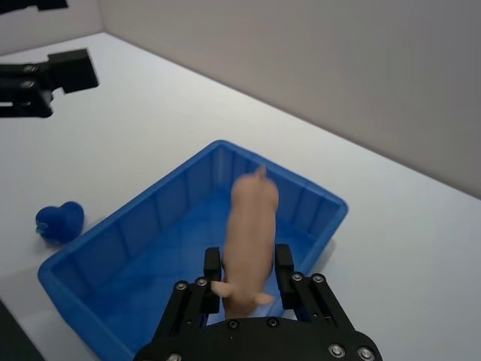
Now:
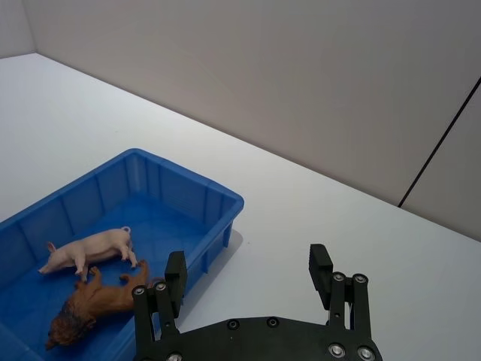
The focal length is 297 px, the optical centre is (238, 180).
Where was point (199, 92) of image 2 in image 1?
[276, 75]
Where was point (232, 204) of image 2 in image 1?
[335, 210]
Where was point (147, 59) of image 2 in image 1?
[220, 38]
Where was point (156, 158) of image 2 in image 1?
[245, 151]
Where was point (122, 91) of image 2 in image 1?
[191, 72]
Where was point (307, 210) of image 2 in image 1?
[403, 214]
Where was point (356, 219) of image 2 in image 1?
[463, 228]
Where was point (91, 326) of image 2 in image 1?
hidden
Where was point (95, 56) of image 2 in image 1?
[164, 35]
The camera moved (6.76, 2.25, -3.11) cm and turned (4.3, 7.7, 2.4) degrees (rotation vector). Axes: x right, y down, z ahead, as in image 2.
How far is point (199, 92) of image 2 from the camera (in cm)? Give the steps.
Match in image 1: (276, 75)
Lens distortion: small
With the camera's turn undone = (276, 75) rotated by (-4.3, -7.7, -2.4) degrees = (232, 100)
Parallax in x = 232 − 199 = 33 px
Pixels from centre = 232 − 238 = -6 px
Depth = (focal length × move right − pixels from centre × move ahead) / parallax = (297 × 6.76 − (-6) × (-3.11)) / 33 = (2007.72 − 18.66) / 33 = 1989.06 / 33 = 60.3 cm
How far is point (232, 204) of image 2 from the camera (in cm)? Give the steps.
Match in image 1: (335, 210)
Lens distortion: small
With the camera's turn undone = (335, 210) rotated by (-4.3, -7.7, -2.4) degrees = (295, 228)
Parallax in x = 295 − 232 = 63 px
Pixels from centre = 295 − 238 = 57 px
Depth = (focal length × move right − pixels from centre × move ahead) / parallax = (297 × 6.76 − 57 × (-3.11)) / 63 = (2007.72 − (-177.27)) / 63 = 2184.99 / 63 = 34.7 cm
